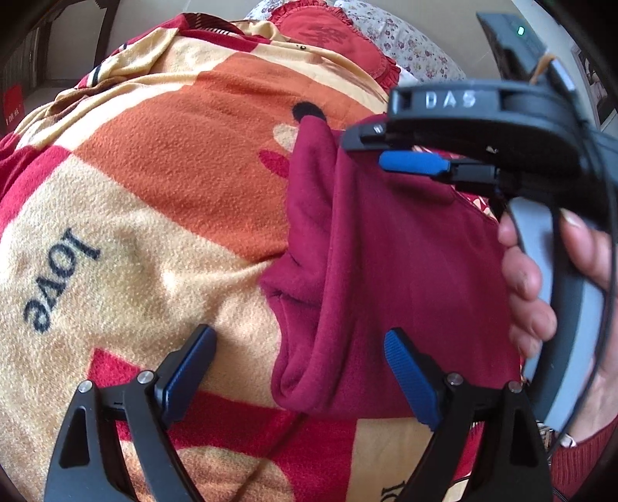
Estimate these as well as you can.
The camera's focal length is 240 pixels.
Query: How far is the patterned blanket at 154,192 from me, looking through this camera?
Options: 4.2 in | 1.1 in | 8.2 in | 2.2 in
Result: 4.2 in
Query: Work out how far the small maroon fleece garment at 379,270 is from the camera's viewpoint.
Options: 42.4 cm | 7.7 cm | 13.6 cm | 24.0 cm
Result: 13.6 cm
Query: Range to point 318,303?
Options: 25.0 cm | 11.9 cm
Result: 11.9 cm
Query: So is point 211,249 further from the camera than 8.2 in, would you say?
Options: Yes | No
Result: No
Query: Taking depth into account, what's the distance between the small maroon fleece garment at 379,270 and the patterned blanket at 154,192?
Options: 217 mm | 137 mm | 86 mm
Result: 137 mm
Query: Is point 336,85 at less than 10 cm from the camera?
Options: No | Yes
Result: No
